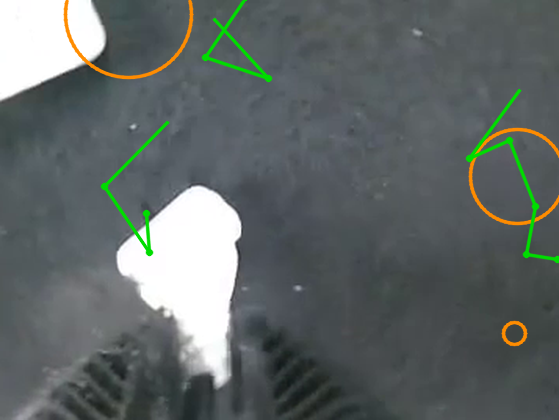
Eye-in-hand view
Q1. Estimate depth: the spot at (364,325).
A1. ~0.165 meters.

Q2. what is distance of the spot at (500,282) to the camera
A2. ~0.162 meters.

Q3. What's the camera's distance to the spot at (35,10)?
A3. ~0.125 meters.

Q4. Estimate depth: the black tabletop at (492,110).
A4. ~0.149 meters.

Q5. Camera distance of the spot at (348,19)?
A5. ~0.142 meters.

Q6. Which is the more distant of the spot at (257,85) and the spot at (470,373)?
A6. The spot at (470,373).

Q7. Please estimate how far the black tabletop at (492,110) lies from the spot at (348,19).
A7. ~0.035 meters.

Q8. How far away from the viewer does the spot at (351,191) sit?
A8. ~0.154 meters.

